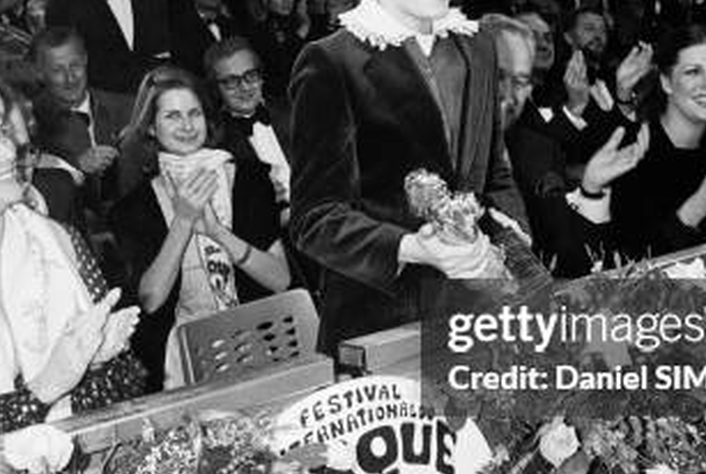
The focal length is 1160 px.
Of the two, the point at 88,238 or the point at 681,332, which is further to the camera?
the point at 88,238

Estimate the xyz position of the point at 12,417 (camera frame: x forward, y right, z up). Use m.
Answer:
(3.00, -0.89, -0.47)

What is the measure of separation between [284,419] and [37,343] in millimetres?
1024

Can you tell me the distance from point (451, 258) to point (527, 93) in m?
0.82

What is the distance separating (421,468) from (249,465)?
1.53ft

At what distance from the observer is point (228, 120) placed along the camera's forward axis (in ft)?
11.7

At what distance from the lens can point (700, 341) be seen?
8.95ft

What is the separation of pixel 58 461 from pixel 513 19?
2590mm

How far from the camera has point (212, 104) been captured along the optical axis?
11.6ft

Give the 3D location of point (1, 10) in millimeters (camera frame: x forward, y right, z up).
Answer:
(3026, -937, 603)

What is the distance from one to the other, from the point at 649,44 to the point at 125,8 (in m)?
2.22

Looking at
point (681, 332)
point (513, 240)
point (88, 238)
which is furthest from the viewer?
point (513, 240)

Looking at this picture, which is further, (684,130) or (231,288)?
(684,130)

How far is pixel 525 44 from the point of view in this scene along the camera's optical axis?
4098 mm

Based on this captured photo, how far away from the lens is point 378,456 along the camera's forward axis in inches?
95.7

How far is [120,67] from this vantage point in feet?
10.9

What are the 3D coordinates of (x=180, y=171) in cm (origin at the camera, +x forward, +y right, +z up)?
(352, -53, 20)

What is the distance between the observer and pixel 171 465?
6.90 ft

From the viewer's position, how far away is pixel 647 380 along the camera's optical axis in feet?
8.52

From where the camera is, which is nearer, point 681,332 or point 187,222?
point 681,332

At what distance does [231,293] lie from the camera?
362cm

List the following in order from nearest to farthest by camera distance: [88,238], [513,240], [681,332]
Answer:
[681,332] < [88,238] < [513,240]

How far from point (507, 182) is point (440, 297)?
0.52 m
